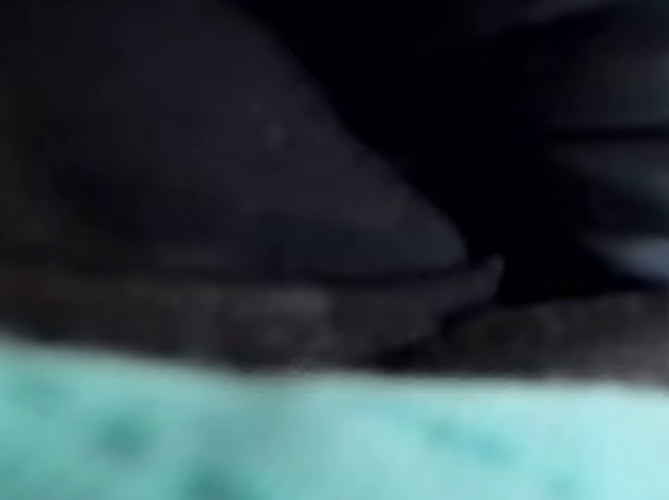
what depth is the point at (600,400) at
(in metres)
I'd estimate 0.056 m.
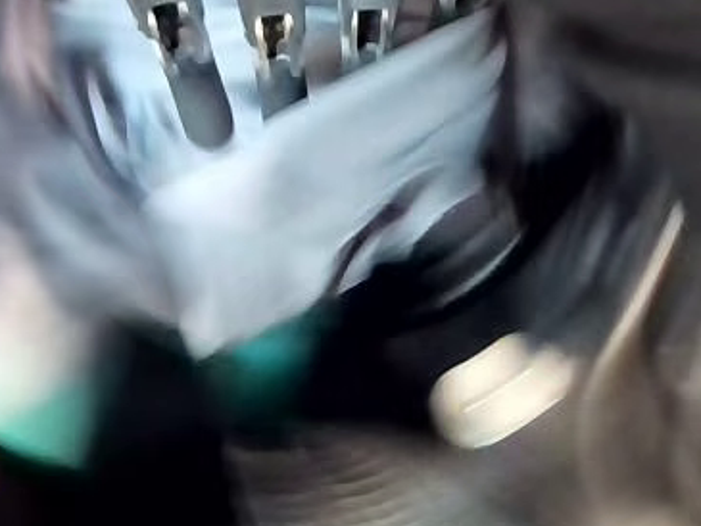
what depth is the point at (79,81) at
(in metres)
I'd estimate 0.128 m.
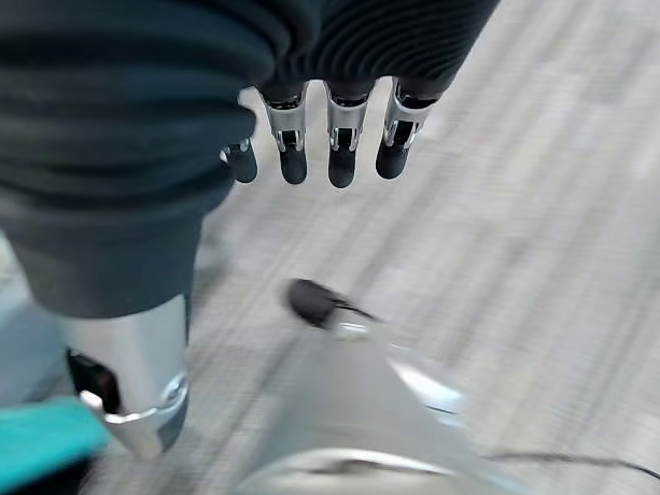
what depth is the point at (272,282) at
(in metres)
I'd estimate 0.567 m.
